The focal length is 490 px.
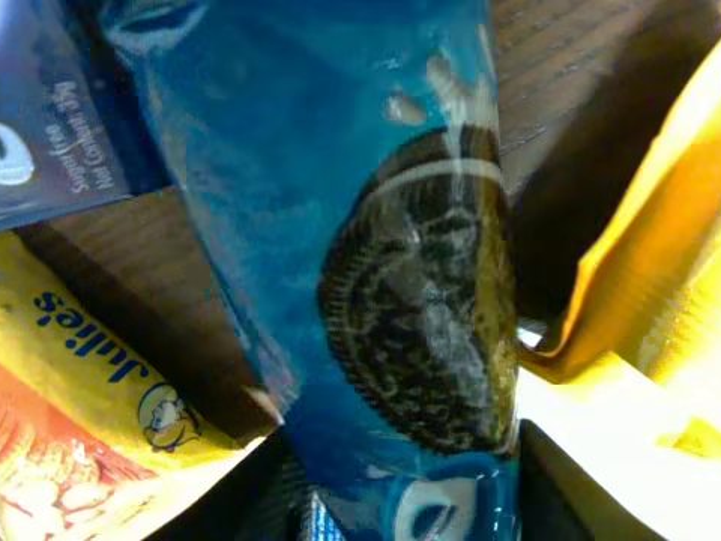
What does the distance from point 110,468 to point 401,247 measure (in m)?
0.074

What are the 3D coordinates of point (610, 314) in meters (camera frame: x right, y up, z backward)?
(0.039, -0.007, -0.073)

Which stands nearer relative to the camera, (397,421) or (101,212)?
(397,421)

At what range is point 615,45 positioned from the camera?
0.252 ft

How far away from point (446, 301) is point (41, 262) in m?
0.085

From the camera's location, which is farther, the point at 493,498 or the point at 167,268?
the point at 167,268

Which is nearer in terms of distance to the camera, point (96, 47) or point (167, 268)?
point (96, 47)

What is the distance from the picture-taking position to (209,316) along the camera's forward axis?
0.348 ft

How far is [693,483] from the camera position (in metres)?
0.106

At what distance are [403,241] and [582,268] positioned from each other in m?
0.037

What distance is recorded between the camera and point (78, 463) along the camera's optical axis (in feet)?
0.305

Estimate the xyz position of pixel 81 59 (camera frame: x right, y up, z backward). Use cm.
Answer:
(-3.7, 2.8, -6.8)

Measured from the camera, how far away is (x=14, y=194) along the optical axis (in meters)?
0.075

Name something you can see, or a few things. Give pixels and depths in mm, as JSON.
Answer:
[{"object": "blue cookie packet", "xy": [403, 271], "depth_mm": 58}, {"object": "dark blue packet", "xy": [12, 104], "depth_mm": 70}]

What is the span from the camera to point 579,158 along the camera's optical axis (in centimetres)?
8.4

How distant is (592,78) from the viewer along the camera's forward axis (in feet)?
0.260

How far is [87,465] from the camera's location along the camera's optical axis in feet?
0.306

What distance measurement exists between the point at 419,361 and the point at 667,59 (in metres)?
0.066
